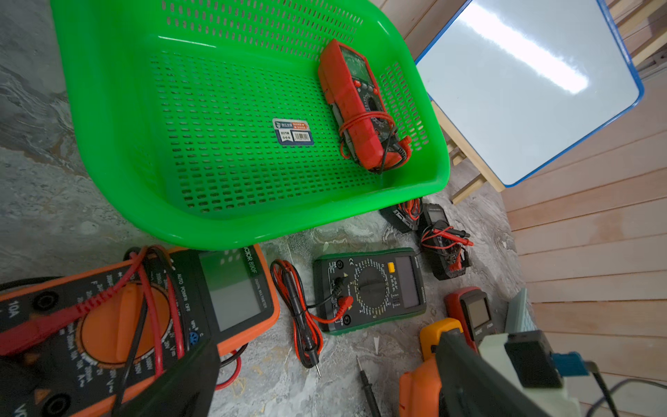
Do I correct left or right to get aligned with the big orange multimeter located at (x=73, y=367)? left
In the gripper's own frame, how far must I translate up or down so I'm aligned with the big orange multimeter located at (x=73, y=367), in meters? 0.035 down
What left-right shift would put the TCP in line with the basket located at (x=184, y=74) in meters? 0.151 to the left
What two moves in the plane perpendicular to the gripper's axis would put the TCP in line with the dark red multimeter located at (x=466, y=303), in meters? 0.212 to the right and 0.188 down
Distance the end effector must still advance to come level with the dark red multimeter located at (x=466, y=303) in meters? 0.198
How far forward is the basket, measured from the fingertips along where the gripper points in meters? 0.219
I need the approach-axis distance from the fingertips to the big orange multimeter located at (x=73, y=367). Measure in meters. 0.013
